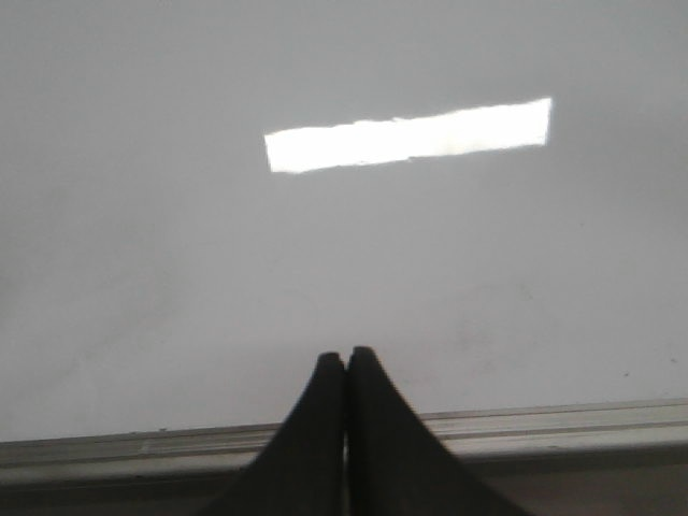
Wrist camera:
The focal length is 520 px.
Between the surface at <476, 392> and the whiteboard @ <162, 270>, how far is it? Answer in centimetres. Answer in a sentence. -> A straight line from the whiteboard @ <162, 270> to the surface at <476, 392> would be 16.4 cm long.
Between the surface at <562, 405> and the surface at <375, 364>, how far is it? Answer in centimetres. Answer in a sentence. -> A straight line from the surface at <375, 364> to the surface at <562, 405> would be 16.7 cm long.
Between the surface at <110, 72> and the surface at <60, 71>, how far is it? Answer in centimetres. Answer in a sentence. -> A straight line from the surface at <60, 71> to the surface at <110, 72> would be 2.9 cm long.
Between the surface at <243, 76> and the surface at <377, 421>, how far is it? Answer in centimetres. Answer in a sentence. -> A straight line from the surface at <377, 421> to the surface at <243, 76> would be 24.8 cm long.
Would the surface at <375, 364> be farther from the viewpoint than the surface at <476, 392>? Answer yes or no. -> No.
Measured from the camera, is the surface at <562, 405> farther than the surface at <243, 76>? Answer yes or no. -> No.
